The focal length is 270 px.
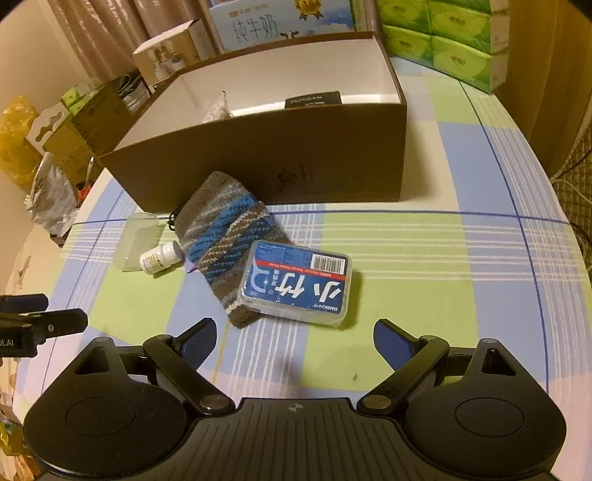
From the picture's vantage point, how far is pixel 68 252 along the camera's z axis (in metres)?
0.376

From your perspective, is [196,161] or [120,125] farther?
[120,125]

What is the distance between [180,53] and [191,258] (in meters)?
0.438

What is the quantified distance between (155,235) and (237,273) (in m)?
0.159

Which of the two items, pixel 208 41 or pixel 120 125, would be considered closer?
pixel 208 41

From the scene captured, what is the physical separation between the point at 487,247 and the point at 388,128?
149 millimetres

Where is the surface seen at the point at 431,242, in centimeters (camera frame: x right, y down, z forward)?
(13.0, -1.2, 24.2)

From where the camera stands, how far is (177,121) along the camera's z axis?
400 millimetres

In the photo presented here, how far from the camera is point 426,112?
13.56 inches

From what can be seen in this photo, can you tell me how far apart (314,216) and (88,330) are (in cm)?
32.1

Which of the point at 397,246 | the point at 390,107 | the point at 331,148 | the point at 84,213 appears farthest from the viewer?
the point at 84,213

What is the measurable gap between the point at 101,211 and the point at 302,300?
0.420 meters

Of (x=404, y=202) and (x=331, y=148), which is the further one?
(x=404, y=202)

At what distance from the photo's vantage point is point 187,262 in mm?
294

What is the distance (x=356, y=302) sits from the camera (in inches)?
9.06

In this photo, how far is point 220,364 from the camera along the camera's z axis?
0.225 m

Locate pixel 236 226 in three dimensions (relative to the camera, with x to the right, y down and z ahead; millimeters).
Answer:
(-56, -27, 256)

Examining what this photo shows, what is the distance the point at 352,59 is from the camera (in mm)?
338

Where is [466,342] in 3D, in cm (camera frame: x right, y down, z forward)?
(14.0, 7.1, 18.7)

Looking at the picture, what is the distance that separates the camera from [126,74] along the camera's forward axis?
1.023 meters

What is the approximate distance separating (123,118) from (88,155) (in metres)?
0.324

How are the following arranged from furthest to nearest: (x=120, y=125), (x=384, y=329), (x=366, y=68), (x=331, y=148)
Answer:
(x=120, y=125)
(x=366, y=68)
(x=331, y=148)
(x=384, y=329)

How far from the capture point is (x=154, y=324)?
0.860 feet
